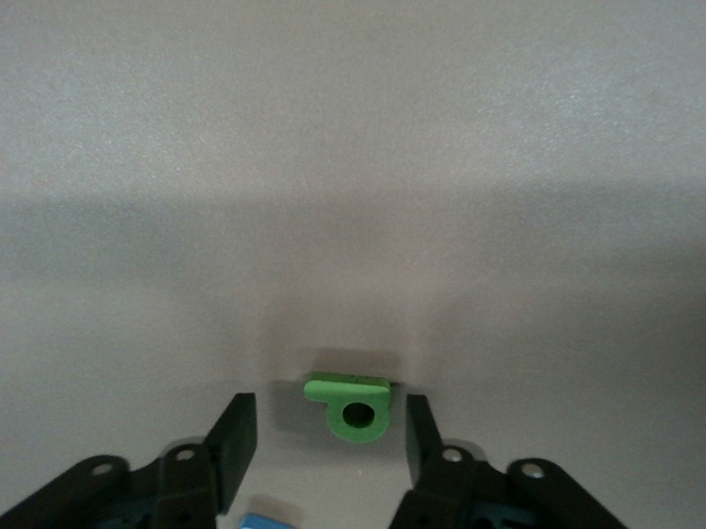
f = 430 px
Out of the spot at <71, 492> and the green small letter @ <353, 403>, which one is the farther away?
green small letter @ <353, 403>

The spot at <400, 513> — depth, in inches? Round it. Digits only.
3

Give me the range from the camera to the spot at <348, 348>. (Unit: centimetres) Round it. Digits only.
16

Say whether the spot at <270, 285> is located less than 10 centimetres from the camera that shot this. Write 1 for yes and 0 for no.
0

